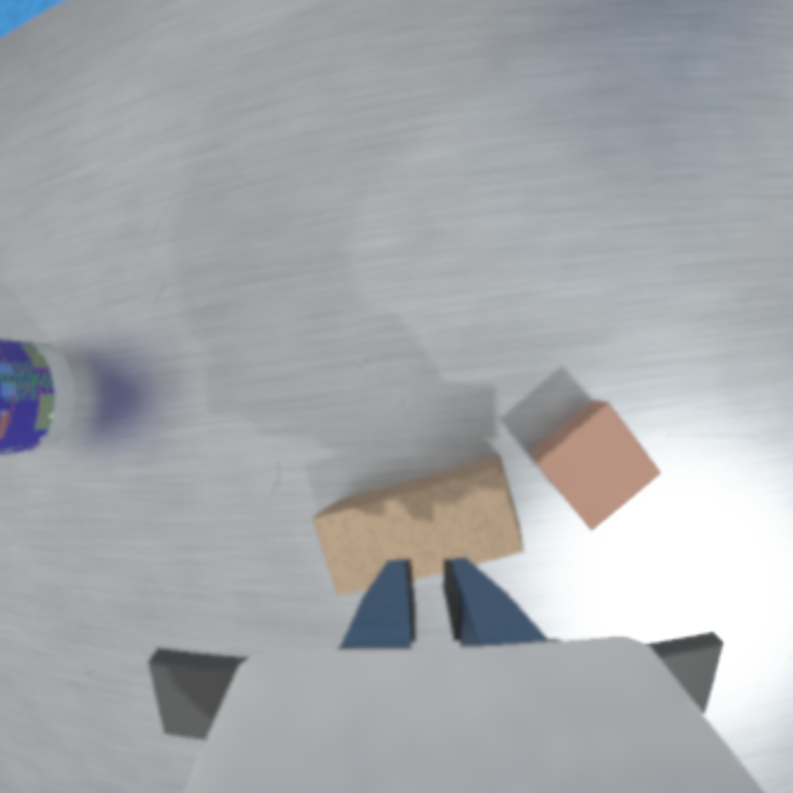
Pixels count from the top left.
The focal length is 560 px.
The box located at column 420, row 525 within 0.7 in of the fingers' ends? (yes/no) no
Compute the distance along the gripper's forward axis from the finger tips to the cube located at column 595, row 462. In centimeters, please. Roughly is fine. 3
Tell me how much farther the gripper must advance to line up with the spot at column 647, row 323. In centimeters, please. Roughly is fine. 6
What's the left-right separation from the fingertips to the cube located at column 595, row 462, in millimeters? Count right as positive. 56
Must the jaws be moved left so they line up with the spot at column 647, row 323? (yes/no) no
